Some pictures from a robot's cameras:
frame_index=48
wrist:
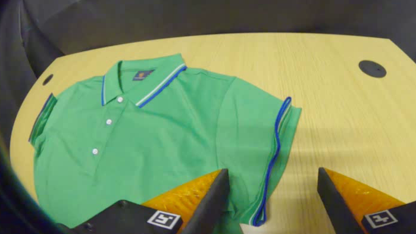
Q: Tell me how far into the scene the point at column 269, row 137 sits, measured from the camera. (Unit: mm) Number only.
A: 196
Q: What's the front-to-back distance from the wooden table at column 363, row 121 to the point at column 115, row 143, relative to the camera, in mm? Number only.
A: 53
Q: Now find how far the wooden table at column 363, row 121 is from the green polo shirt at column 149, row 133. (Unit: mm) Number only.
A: 261
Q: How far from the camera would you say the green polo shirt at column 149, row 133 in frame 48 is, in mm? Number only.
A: 228
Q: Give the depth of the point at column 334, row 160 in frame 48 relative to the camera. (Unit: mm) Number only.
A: 155
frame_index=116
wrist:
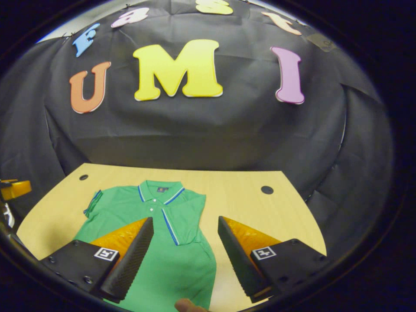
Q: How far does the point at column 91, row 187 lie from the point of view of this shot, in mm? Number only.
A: 414
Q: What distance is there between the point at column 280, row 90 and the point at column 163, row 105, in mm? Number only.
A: 480
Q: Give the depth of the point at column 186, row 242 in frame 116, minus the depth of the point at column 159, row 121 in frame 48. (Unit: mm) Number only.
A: 40
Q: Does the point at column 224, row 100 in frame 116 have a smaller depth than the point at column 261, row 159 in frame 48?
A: No.
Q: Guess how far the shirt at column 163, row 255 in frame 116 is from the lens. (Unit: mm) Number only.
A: 231
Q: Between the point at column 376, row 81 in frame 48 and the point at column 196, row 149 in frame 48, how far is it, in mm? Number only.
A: 285
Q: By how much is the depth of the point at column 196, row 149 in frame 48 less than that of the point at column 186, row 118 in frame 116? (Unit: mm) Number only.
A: 310
